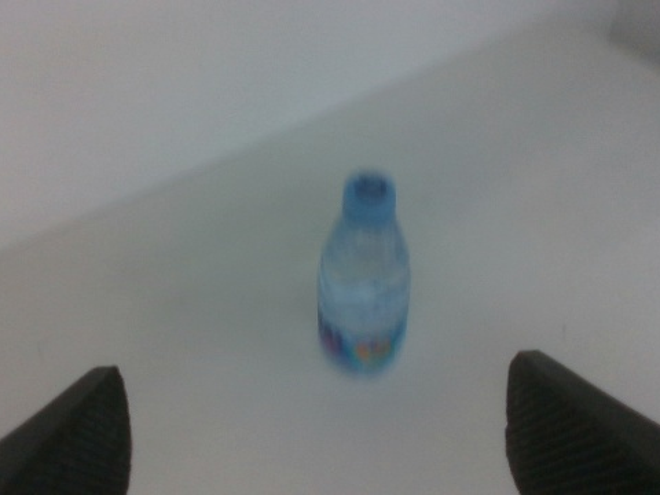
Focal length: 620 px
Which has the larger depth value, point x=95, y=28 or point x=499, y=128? Point x=499, y=128
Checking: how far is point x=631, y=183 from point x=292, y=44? 0.351 meters
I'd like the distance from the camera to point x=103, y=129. 0.543 meters
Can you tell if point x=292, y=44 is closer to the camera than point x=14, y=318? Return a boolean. False
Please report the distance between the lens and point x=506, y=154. 0.649 meters
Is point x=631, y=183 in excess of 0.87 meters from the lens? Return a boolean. False
